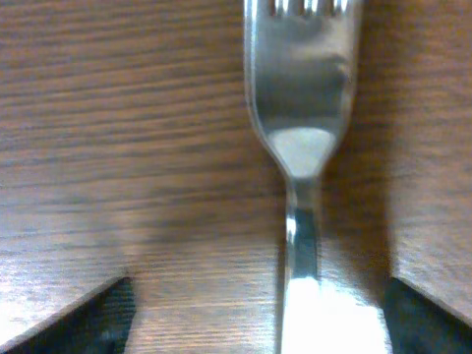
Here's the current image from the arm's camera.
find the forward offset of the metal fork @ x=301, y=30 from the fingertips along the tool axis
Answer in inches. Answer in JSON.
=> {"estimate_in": 0.3}
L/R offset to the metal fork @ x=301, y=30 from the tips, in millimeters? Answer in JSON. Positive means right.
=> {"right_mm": 10}
